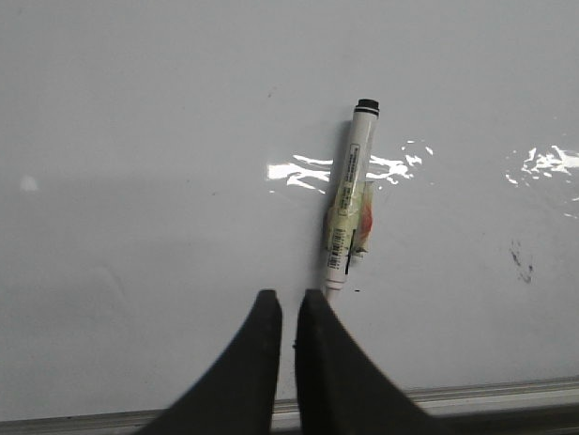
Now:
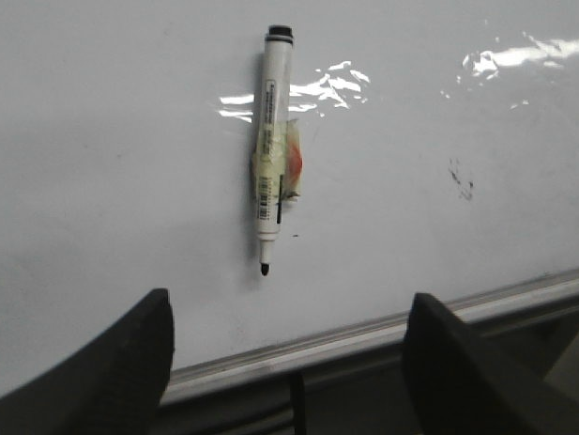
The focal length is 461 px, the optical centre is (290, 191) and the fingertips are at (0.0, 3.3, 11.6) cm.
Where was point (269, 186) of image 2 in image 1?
[342, 238]
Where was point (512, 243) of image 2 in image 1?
[569, 334]
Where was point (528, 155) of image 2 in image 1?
out of view
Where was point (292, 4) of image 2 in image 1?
[379, 83]
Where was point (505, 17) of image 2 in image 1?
[573, 116]
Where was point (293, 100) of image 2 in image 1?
[370, 166]
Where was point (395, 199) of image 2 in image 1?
[455, 271]
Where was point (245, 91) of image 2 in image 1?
[328, 153]
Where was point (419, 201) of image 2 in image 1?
[479, 276]
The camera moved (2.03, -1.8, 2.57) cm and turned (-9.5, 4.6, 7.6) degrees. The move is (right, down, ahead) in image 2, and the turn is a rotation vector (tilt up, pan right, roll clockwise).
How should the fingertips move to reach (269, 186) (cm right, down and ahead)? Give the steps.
Match in image 1: (342, 238)
Lens distortion: small
Without the rotation = (342, 238) rotated by (9.5, -4.6, -7.6) degrees = (305, 157)
Parallax in x = 305 - 269 = 36 px
Pixels from centre = 305 - 290 = 15 px
Depth = (focal length * move right - pixels from centre * move ahead) / parallax = (461 * 2.03 - 15 * 2.57) / 36 = (935.83 - 38.55) / 36 = 897.28 / 36 = 24.9 cm
Right of the camera = (x - centre x) * depth / focal length = (269 - 290) * 24.9 / 461 = -1.1 cm
Down from the camera = (y - centre y) * depth / focal length = (186 - 191) * 24.9 / 461 = -0.3 cm
Offset = (right, down, depth) - fingertips = (-1.1, -0.3, 24.9) - (0.0, 3.3, 11.6) = (-1.1, -3.6, 13.3) cm
Is that point where the fingertips would close? no
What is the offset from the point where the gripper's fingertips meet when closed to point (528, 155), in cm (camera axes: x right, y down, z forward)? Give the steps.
Match in image 1: out of view, so can't triangulate
Depth ~ 31.2 cm
Right of the camera ~ 15.9 cm
Down from the camera ~ -2.4 cm
Offset = (right, down, depth) - fingertips = (15.9, -2.4, 31.2) - (0.0, 3.3, 11.6) = (15.9, -5.7, 19.6) cm
Is that point where the fingertips would close? no
